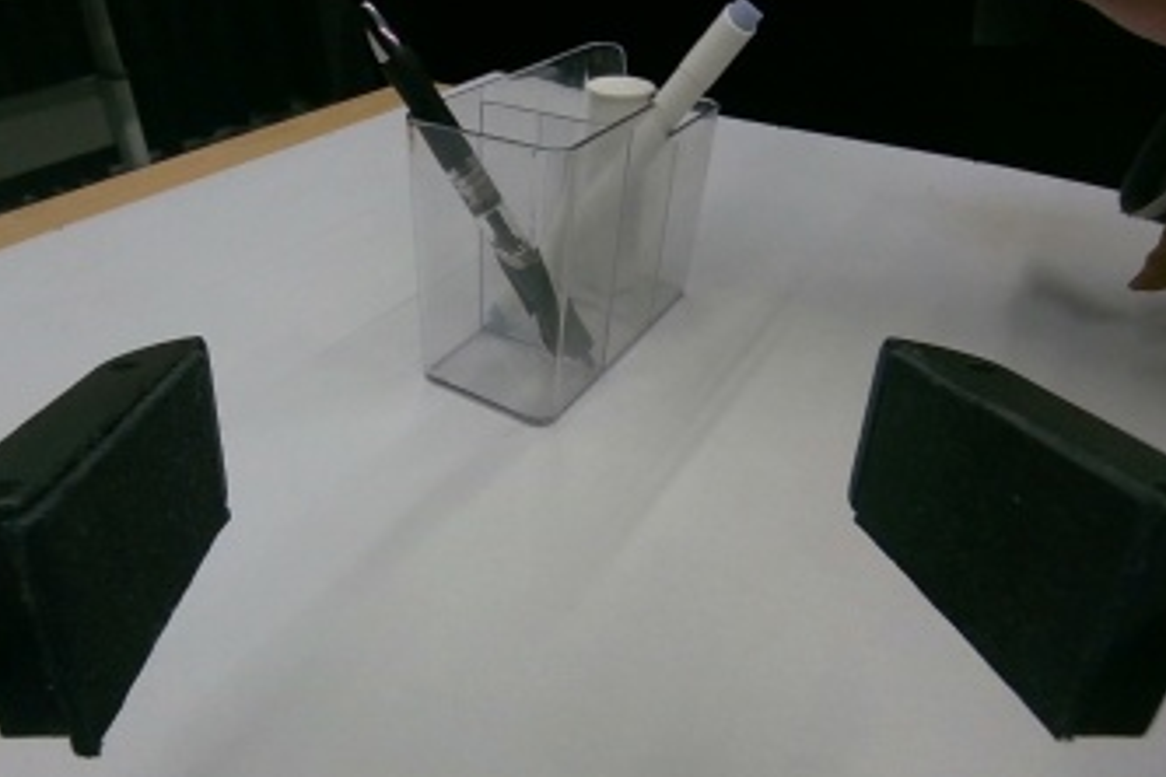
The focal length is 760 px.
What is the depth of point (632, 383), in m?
0.301
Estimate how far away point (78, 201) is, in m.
0.497
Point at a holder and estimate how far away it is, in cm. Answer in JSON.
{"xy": [558, 236], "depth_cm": 23.3}
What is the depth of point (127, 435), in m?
0.075
